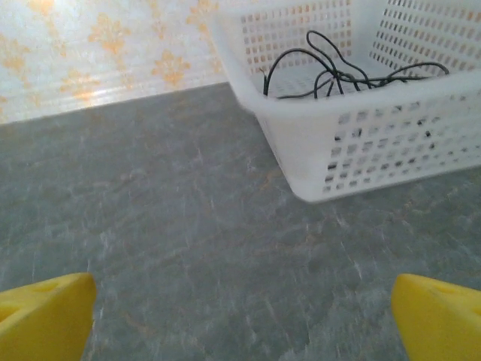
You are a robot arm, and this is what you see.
Horizontally, the white basket at [361, 150] is offset from the gripper to the right.
Counting only the direction the gripper points, the white basket at [361, 150] is ahead of the jaw tips by 10.7 cm.
